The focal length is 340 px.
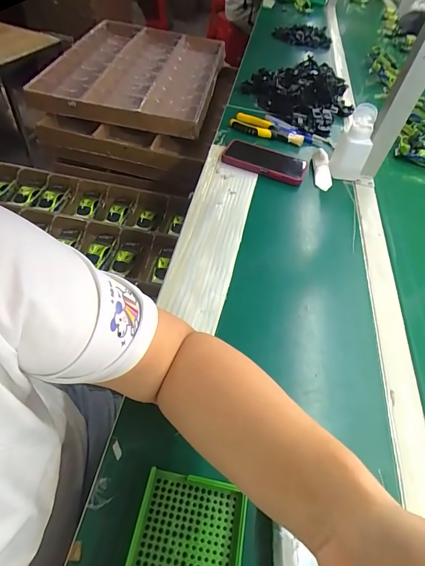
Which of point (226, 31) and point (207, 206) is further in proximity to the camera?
point (226, 31)

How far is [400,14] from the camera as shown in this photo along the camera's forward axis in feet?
4.922

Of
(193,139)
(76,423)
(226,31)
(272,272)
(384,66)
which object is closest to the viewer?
(76,423)

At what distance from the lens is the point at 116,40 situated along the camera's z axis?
1.077 m

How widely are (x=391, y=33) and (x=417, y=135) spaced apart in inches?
35.91

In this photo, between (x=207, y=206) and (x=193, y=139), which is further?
(x=193, y=139)

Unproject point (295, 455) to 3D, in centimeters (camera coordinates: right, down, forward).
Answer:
(5.0, 10.3, 20.5)

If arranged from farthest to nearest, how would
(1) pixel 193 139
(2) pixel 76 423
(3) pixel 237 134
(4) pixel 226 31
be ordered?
(4) pixel 226 31 → (1) pixel 193 139 → (3) pixel 237 134 → (2) pixel 76 423

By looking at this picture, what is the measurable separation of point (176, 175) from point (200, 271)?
0.469 meters

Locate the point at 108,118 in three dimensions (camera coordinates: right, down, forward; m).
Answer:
(-0.257, -0.406, 0.840)

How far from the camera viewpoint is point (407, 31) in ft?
4.241

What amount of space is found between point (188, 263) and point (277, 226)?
0.691 feet

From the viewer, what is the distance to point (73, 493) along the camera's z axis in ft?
1.357

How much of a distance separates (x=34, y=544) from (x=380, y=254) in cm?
61.4

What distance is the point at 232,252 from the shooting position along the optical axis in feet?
1.725

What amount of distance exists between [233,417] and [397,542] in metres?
0.123

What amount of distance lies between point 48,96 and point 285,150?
571 millimetres

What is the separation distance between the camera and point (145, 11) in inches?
86.50

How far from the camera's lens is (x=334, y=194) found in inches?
26.20

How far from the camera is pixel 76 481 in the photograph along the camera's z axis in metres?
0.422

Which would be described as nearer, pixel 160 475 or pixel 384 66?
pixel 160 475

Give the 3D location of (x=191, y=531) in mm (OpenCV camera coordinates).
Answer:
(-18, 217, 299)

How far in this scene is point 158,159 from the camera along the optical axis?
2.812 feet
